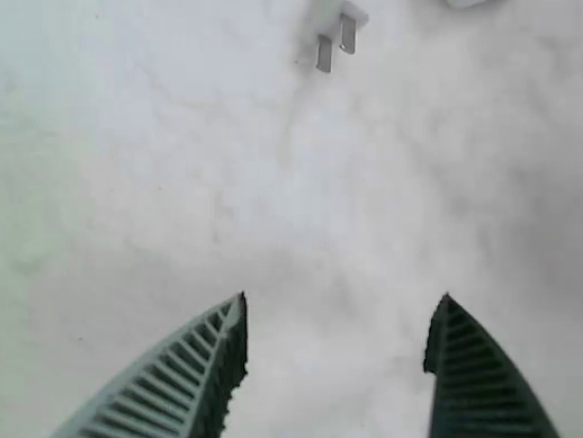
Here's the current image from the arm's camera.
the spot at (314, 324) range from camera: 17.7 cm
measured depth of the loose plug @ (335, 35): 18.0 cm
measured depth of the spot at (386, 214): 18.1 cm
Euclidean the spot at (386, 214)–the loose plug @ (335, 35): 6.6 cm
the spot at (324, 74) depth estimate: 19.1 cm
